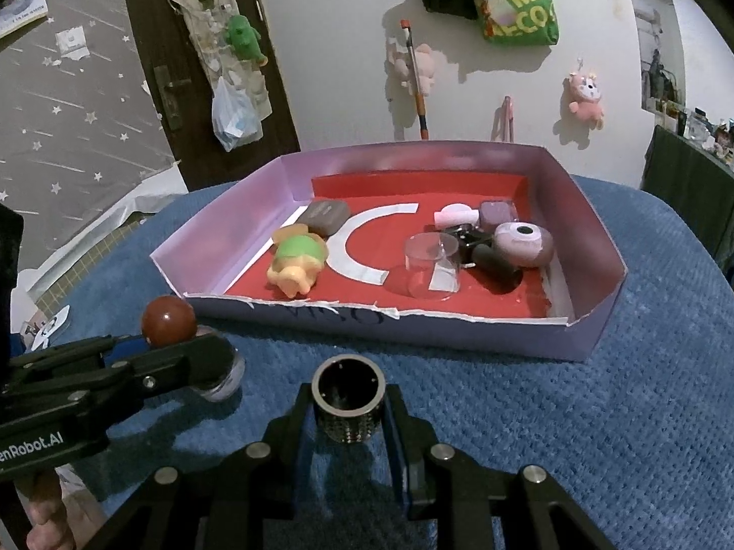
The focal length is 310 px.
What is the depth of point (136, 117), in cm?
59.9
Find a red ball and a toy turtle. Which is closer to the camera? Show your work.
Red ball: pixel (169, 318), depth: about 11.5 cm
Toy turtle: pixel (301, 254), depth: about 22.2 cm
Depths: 11.5 < 22.2
Answer: red ball
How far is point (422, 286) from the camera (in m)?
0.206
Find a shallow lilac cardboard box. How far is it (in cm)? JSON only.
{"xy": [202, 259], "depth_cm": 26.8}
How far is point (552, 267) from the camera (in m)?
0.206
